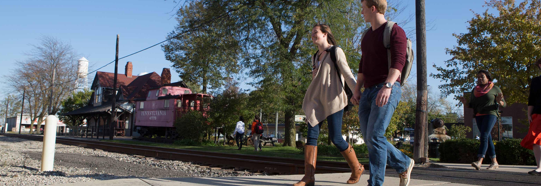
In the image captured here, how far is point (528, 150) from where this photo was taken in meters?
7.88

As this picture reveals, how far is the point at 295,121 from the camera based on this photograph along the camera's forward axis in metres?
21.3

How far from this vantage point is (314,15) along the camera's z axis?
16906mm

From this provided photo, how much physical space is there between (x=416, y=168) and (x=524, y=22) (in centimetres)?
1241

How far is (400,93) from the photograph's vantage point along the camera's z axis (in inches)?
131

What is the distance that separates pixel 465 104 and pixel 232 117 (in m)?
17.0

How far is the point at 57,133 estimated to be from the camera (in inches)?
1691

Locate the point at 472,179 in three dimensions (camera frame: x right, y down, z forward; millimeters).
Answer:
(2616, 1112, 4864)

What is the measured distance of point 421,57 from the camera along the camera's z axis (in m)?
8.37

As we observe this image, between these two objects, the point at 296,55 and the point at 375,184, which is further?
the point at 296,55

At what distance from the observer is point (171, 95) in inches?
1055

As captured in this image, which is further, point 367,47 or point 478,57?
point 478,57

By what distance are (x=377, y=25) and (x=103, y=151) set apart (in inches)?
590

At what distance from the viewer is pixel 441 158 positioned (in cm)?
984

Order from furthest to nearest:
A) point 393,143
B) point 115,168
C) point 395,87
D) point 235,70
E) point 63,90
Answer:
point 63,90
point 393,143
point 235,70
point 115,168
point 395,87

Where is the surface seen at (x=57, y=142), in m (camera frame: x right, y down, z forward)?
(-12.14, 2.84, 21.83)

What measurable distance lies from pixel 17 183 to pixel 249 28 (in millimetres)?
14135

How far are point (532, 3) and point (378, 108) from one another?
55.6 feet

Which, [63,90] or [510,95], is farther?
[63,90]

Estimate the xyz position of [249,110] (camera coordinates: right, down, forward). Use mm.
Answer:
(-1275, 1119, 23685)

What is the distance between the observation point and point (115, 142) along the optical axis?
22976 millimetres

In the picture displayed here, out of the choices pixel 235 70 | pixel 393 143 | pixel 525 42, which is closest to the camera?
pixel 525 42

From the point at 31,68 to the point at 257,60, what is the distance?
39.3 metres
